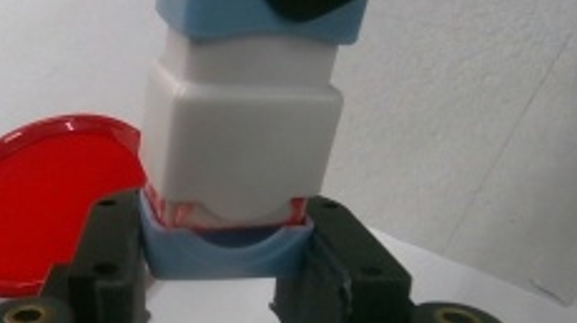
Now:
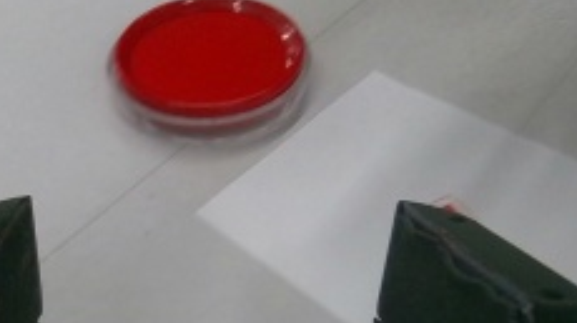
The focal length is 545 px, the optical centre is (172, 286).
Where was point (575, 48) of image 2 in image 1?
[507, 116]
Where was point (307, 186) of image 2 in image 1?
out of view
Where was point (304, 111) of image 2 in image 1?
hidden
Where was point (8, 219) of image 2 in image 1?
on the gripper
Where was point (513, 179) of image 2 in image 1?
out of view
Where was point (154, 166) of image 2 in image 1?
out of view
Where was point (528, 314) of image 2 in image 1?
on the gripper
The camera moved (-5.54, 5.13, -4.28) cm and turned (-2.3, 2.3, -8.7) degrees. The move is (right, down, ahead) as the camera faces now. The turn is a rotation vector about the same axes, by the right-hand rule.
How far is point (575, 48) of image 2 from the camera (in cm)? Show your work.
In image 1: (507, 116)
Lens distortion: small
Without the rotation = (507, 116) rotated by (2.3, -2.3, 8.7) degrees = (504, 147)
Shift in y = 147 − 48 = 99 px
Pixels from centre = 147 − 286 = -139 px
Depth = (focal length × move down − pixels from centre × move ahead) ÷ shift = (545 × 5.13 − (-139) × (-4.28)) ÷ 99 = (2795.85 − 594.92) ÷ 99 = 2200.93 ÷ 99 = 22.2 cm
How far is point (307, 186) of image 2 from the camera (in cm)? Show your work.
In image 1: out of view, so can't triangulate
Depth by eye ≈ 18.8 cm
